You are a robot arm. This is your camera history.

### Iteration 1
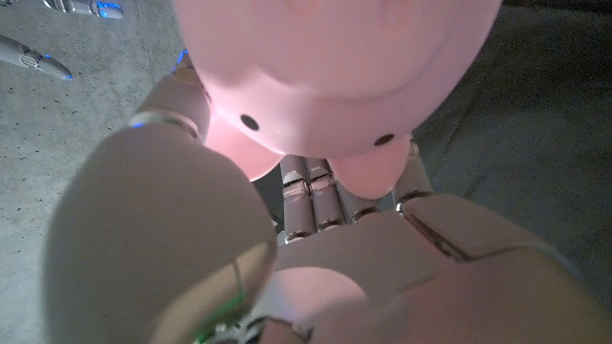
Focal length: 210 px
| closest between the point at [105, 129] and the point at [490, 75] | point at [490, 75] |
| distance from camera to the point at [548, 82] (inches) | 15.6 |

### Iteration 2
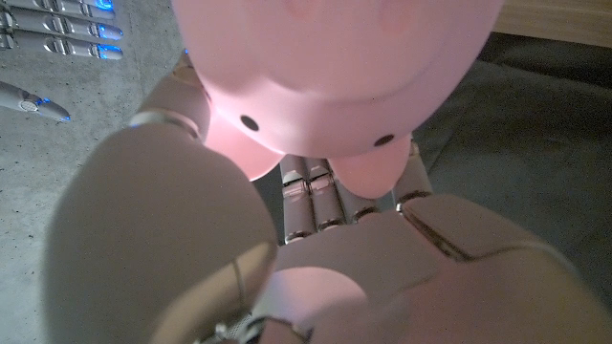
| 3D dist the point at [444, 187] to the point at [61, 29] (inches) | 28.9 |
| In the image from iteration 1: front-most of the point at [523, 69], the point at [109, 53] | point at [523, 69] |
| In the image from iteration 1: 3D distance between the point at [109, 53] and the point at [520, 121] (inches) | 43.1 |
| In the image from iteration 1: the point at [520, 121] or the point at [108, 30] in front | point at [520, 121] |
